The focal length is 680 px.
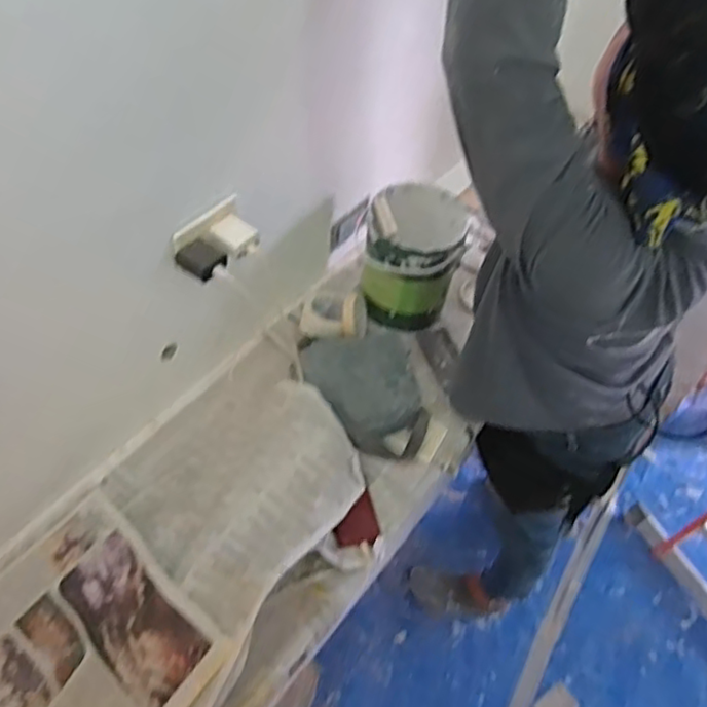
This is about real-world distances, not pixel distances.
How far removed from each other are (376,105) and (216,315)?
1.469 ft

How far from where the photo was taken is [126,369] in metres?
1.021

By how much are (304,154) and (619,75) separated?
22.82 inches

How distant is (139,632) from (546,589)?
1.361 meters

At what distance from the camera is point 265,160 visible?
3.388 ft

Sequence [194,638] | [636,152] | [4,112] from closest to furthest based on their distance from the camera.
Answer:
[636,152]
[4,112]
[194,638]

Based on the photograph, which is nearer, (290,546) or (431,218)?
(290,546)

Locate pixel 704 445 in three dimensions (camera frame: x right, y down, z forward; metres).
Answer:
(1.172, 0.307, 2.265)

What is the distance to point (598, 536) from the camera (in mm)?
2021

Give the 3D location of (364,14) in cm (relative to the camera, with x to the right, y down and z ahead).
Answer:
(1.6, -49.9, 99.9)

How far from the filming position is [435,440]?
114.0cm

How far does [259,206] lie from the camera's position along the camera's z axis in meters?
1.069

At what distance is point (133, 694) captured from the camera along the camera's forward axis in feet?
2.647

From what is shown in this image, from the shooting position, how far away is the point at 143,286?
0.997 metres

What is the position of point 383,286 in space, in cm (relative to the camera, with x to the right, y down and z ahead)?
(5.4, -12.0, 121.3)

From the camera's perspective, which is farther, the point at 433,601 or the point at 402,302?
the point at 433,601

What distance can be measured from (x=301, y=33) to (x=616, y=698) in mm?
1750

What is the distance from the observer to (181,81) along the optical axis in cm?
89.4

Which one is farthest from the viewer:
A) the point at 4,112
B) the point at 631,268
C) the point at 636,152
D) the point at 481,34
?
the point at 4,112

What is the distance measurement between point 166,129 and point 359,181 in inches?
16.59

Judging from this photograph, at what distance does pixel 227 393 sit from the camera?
3.750 feet

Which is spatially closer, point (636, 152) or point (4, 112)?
point (636, 152)

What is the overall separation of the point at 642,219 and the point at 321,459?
1.785 feet
